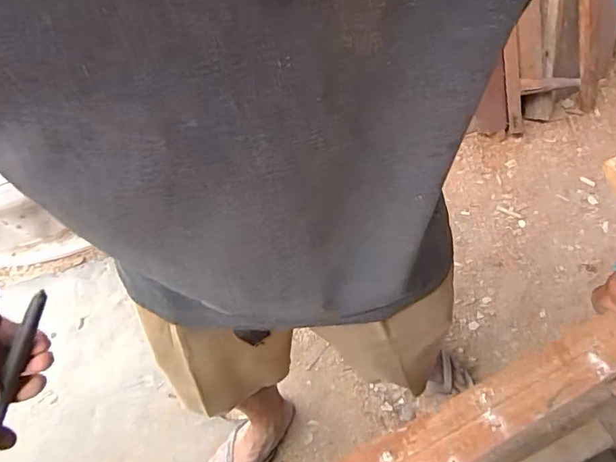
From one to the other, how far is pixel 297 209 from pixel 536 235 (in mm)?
1215

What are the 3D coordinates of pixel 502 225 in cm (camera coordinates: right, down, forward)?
(55.7, -1.7, 133.2)

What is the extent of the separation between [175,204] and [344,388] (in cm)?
98.7

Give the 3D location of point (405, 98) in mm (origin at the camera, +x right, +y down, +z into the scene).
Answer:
(52, -71, 247)

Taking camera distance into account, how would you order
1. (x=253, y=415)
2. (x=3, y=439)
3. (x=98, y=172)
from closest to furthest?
(x=98, y=172) → (x=3, y=439) → (x=253, y=415)

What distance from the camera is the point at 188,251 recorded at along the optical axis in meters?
0.329

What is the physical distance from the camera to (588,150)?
1.436 m

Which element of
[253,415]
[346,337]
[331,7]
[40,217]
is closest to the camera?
[331,7]

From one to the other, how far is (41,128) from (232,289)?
19.1 centimetres

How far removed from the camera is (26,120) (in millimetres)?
222

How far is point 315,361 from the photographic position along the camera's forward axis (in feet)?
3.947

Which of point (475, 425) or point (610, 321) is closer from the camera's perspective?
point (475, 425)

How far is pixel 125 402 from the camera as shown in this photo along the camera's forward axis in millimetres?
1201

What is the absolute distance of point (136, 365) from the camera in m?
1.238

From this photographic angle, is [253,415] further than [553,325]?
No

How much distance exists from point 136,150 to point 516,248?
1250 mm

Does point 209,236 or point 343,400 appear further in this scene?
point 343,400

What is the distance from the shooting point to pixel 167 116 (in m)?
0.217

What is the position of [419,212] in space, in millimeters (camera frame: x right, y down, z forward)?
(79, -14, 334)

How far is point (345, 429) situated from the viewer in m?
1.124

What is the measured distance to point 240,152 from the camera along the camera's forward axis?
0.243 meters

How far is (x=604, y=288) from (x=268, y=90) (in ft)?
1.100

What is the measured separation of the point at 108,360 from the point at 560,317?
43.42 inches
